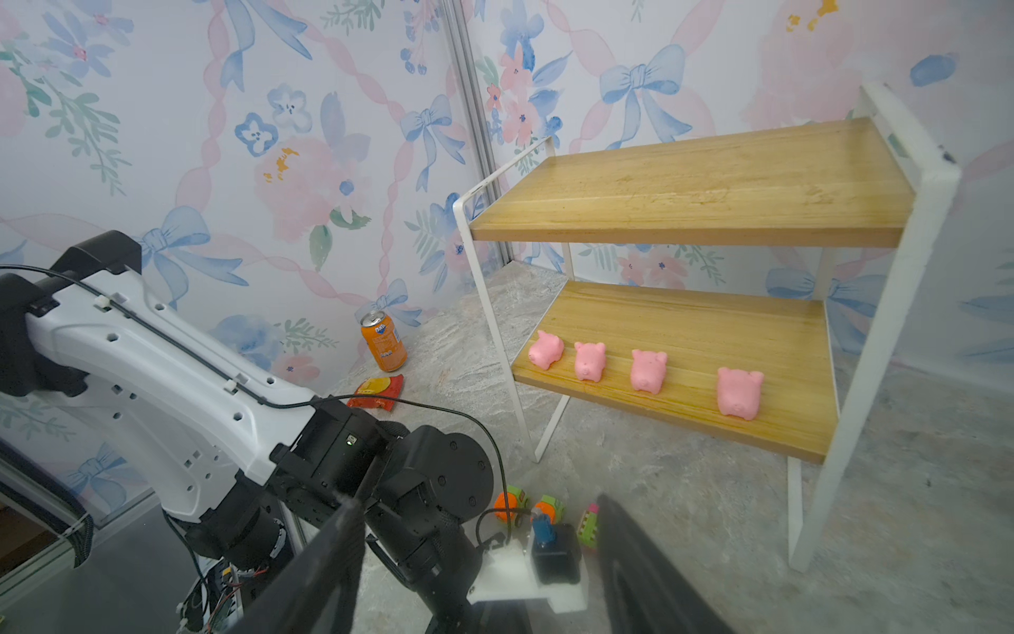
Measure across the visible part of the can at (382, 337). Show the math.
Actual span ≈ 12.1 cm
Opposite edges: (370, 312), (396, 368)
Span in pixels = √((396 - 370)² + (368 - 312)²) = 62 px
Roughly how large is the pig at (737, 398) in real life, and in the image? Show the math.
Actual span ≈ 3.8 cm
Opposite edges: (735, 416), (741, 370)
Span in pixels = √((741 - 735)² + (416 - 370)²) = 46 px
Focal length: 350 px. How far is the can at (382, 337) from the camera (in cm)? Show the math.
Distance = focal length · actual span / span in pixels = 350 · 12.1 / 62 = 68.3 cm
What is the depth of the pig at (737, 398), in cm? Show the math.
Distance = focal length · actual span / span in pixels = 350 · 3.8 / 46 = 28.9 cm
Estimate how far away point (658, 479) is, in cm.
44.2
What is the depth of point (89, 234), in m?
0.520
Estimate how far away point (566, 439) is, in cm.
51.9
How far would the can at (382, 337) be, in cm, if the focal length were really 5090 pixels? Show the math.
Distance = focal length · actual span / span in pixels = 5090 · 12.1 / 62 = 993.4 cm
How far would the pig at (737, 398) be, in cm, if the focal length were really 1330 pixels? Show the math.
Distance = focal length · actual span / span in pixels = 1330 · 3.8 / 46 = 109.9 cm
